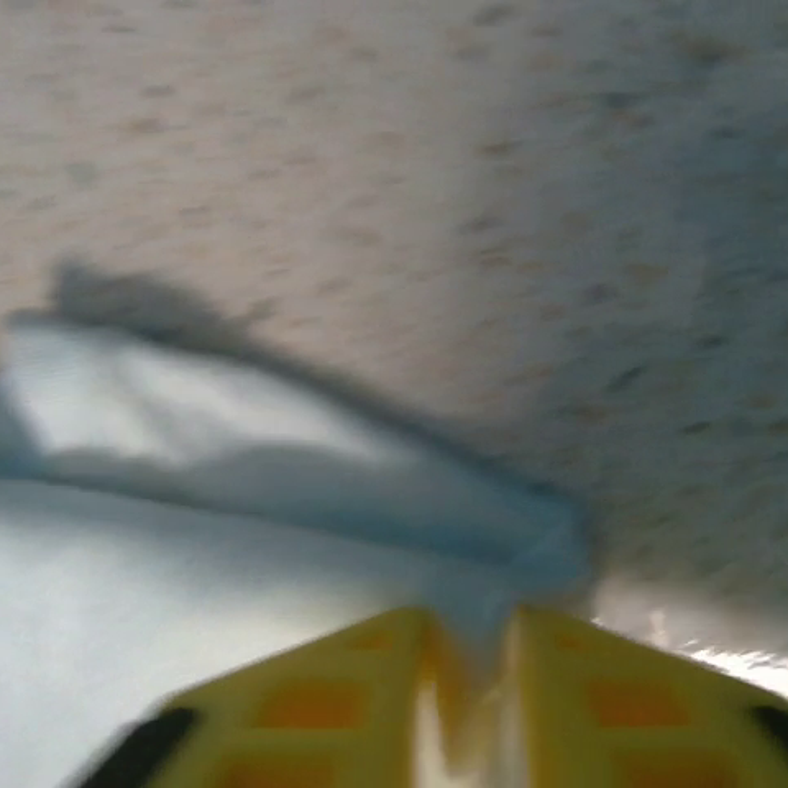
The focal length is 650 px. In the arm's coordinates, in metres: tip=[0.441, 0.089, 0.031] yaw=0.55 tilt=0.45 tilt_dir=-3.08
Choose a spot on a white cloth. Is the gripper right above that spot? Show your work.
White cloth: at (156, 516)
Spot straight below the gripper: (485, 616)
Error right in the image ~ -0.070 m
Error up in the image ~ 0.004 m
Image right, in the arm's axes = (cos(yaw), sin(yaw)) = (cos(0.55), sin(0.55)) = (0.853, 0.523)
Image up, in the arm's axes = (-sin(yaw), cos(yaw)) = (-0.523, 0.853)
Move = error right * image right + error up * image up = -0.070 * (0.853, 0.523) + 0.004 * (-0.523, 0.853) = (-0.062, -0.033) m
New position = tip + move = (0.441, 0.089) + (-0.062, -0.033) = (0.379, 0.056) m
Distance to move = sqrt((-0.062)**2 + (-0.033)**2) = 0.070 m
Lined up (within 0.02 m)? 0.070 >= 0.02, so no
